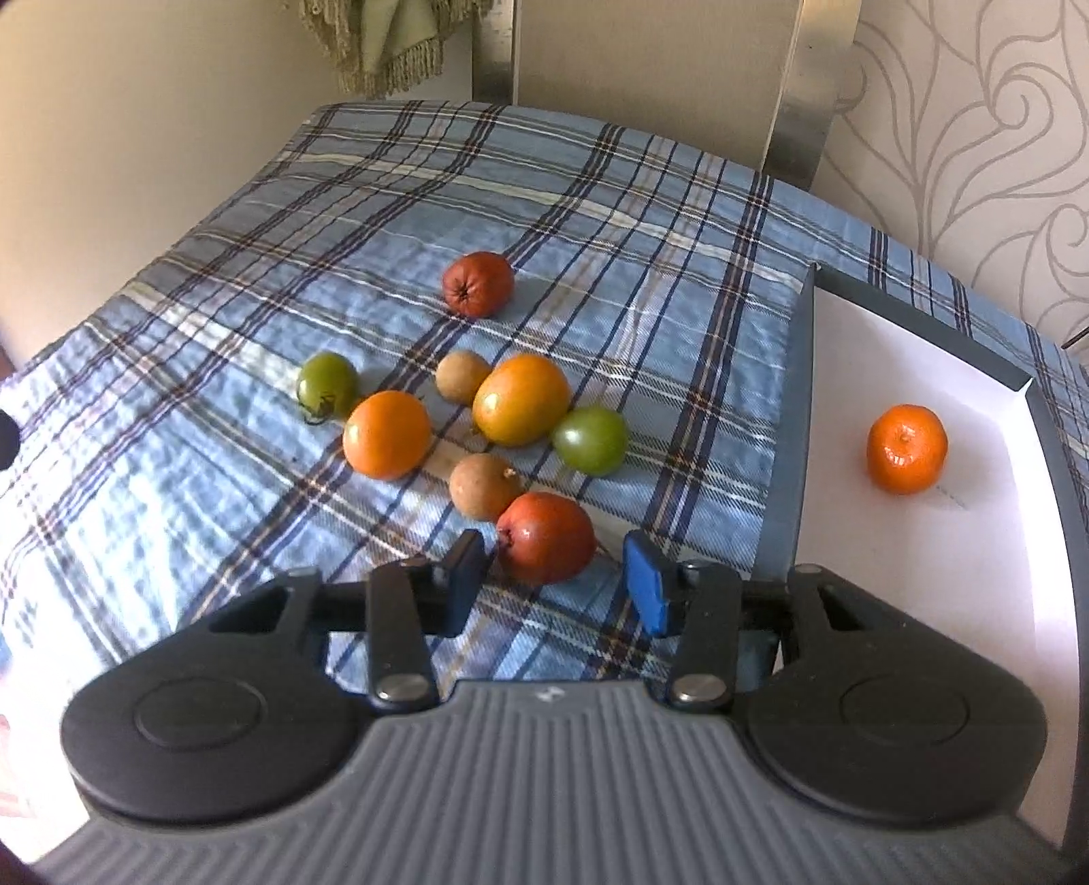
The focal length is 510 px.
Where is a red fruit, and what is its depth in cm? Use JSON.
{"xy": [547, 538], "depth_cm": 14.8}
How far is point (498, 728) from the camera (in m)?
0.049
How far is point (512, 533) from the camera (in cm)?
15.2
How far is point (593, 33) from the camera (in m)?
0.404
